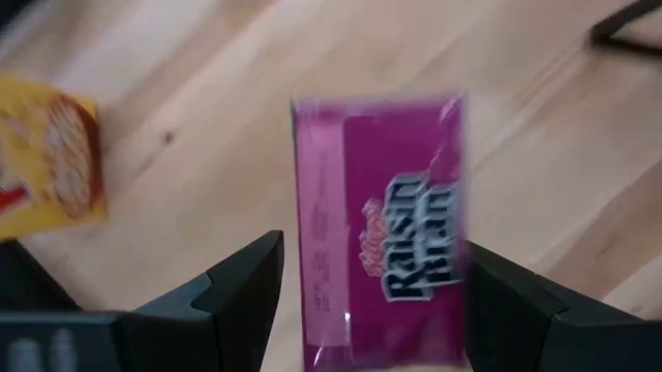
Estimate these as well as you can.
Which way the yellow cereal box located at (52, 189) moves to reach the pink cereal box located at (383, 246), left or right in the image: right.
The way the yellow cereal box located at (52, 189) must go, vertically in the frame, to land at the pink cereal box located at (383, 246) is down.
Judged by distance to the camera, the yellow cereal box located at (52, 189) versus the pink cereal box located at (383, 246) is farther.
